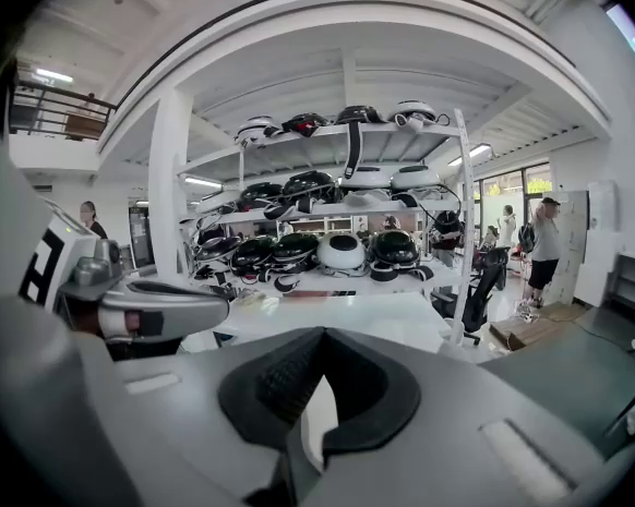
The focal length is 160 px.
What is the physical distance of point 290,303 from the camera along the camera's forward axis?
1.50 meters

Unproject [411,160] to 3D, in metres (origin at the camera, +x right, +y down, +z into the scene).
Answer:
(0.775, -0.769, 1.132)

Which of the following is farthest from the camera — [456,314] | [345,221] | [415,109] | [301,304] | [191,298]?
[345,221]

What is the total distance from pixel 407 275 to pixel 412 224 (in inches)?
188.69

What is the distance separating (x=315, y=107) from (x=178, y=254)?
7.347 ft

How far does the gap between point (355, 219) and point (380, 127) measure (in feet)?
15.86

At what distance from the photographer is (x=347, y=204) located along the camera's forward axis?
0.76 meters

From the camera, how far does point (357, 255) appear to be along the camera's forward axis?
936 millimetres

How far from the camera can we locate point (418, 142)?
0.80 metres

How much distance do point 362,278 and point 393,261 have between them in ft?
0.69

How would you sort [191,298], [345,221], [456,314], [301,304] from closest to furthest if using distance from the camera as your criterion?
[191,298]
[456,314]
[301,304]
[345,221]

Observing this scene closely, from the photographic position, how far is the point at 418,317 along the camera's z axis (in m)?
1.01

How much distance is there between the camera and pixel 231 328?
1.13 metres

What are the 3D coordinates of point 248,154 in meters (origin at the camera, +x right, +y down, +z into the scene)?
(-0.455, -0.638, 0.932)

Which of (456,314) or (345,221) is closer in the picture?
(456,314)

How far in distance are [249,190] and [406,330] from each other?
1.28 metres

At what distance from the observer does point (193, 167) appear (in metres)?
0.92

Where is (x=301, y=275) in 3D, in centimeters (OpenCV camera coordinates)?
(-10.0, 13.8, 103.8)

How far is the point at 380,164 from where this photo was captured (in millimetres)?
1206

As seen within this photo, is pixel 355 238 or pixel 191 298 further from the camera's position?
pixel 355 238

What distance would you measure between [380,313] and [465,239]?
77.2 centimetres

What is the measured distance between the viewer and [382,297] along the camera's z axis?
1.41 meters

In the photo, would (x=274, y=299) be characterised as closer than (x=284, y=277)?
No
